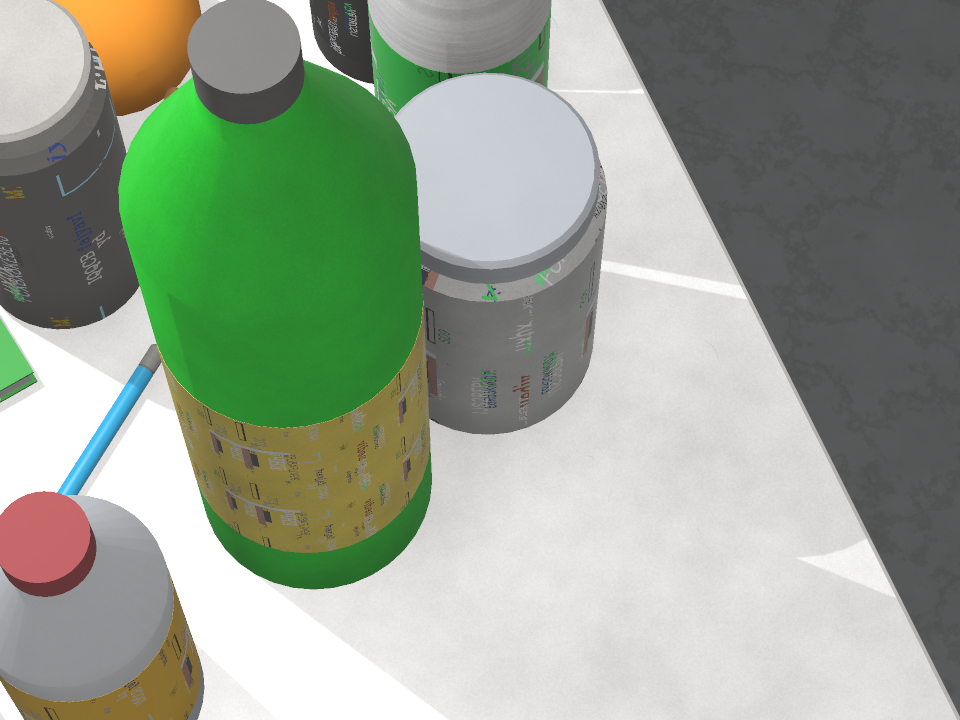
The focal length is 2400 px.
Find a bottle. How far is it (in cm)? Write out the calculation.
Location: (286, 300)
Opposite edges: (144, 301), (421, 286)
Size in pixels = √((421 − 144)² + (301 − 286)²) = 277 px
Real size ≈ 8.6 cm
Distance from the camera = focal length × real size / size in pixels = 2400 × 8.6 / 277 = 74.5 cm
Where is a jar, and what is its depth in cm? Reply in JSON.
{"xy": [505, 248], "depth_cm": 80.1}
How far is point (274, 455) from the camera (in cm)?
78.1
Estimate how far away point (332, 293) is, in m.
0.689
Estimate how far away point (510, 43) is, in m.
0.846
